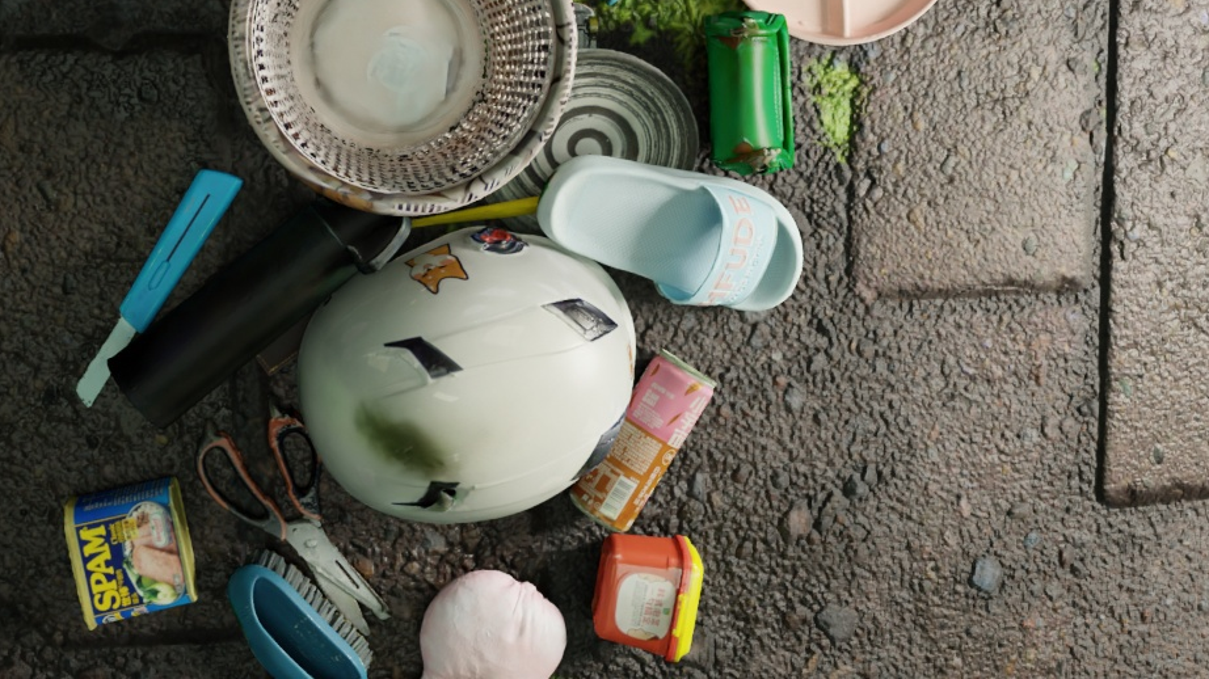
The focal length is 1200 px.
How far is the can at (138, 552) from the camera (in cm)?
94.2
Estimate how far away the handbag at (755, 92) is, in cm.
94.6
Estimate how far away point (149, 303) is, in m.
0.935
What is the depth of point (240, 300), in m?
0.868
